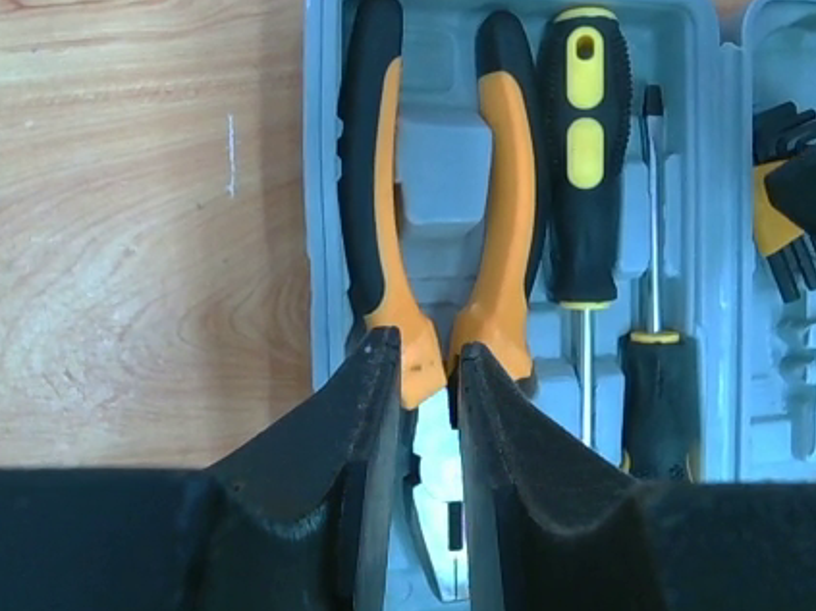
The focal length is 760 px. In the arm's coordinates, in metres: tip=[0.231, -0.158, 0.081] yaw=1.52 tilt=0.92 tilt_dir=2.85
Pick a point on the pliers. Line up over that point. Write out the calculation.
Pliers: pixel (382, 299)
Going straight down, the gripper lands at: (376, 332)
Gap right in the image ~ 0.002 m
Gap up in the image ~ 0.009 m
Image right, in the arm's axes = (cos(yaw), sin(yaw)) = (cos(1.52), sin(1.52)) = (0.051, 0.999)
Image up, in the arm's axes = (-sin(yaw), cos(yaw)) = (-0.999, 0.051)
Move = gap right * image right + gap up * image up = 0.002 * (0.051, 0.999) + 0.009 * (-0.999, 0.051) = (-0.009, 0.002) m
Target = tip + move = (0.231, -0.158) + (-0.009, 0.002) = (0.222, -0.156) m
Length of the move = sqrt((-0.009)**2 + 0.002**2) = 0.009 m
Lined up before the move (within 0.02 m)? 0.009 < 0.02, so yes
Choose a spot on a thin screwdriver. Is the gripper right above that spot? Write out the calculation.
Thin screwdriver: pixel (660, 357)
Going straight down, the gripper lands at: (376, 332)
Gap right in the image ~ 0.085 m
Gap up in the image ~ -0.008 m
Image right, in the arm's axes = (cos(yaw), sin(yaw)) = (cos(1.52), sin(1.52)) = (0.051, 0.999)
Image up, in the arm's axes = (-sin(yaw), cos(yaw)) = (-0.999, 0.051)
Move = gap right * image right + gap up * image up = 0.085 * (0.051, 0.999) + (-0.008) * (-0.999, 0.051) = (0.012, 0.085) m
Target = tip + move = (0.231, -0.158) + (0.012, 0.085) = (0.243, -0.073) m
Length of the move = sqrt(0.012**2 + 0.085**2) = 0.086 m
Lined up (within 0.02 m)? 0.086 >= 0.02, so no
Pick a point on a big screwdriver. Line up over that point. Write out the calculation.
Big screwdriver: pixel (583, 54)
Going straight down, the gripper lands at: (376, 332)
Gap right in the image ~ 0.056 m
Gap up in the image ~ 0.077 m
Image right, in the arm's axes = (cos(yaw), sin(yaw)) = (cos(1.52), sin(1.52)) = (0.051, 0.999)
Image up, in the arm's axes = (-sin(yaw), cos(yaw)) = (-0.999, 0.051)
Move = gap right * image right + gap up * image up = 0.056 * (0.051, 0.999) + 0.077 * (-0.999, 0.051) = (-0.074, 0.060) m
Target = tip + move = (0.231, -0.158) + (-0.074, 0.060) = (0.157, -0.098) m
Length of the move = sqrt((-0.074)**2 + 0.060**2) = 0.095 m
Lined up before the move (within 0.02 m)? 0.095 >= 0.02, so no
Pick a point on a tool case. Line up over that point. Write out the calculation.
Tool case: pixel (772, 357)
Going straight down, the gripper lands at: (376, 332)
Gap right in the image ~ 0.139 m
Gap up in the image ~ -0.011 m
Image right, in the arm's axes = (cos(yaw), sin(yaw)) = (cos(1.52), sin(1.52)) = (0.051, 0.999)
Image up, in the arm's axes = (-sin(yaw), cos(yaw)) = (-0.999, 0.051)
Move = gap right * image right + gap up * image up = 0.139 * (0.051, 0.999) + (-0.011) * (-0.999, 0.051) = (0.018, 0.138) m
Target = tip + move = (0.231, -0.158) + (0.018, 0.138) = (0.249, -0.020) m
Length of the move = sqrt(0.018**2 + 0.138**2) = 0.139 m
Lined up before the move (within 0.02 m)? 0.139 >= 0.02, so no
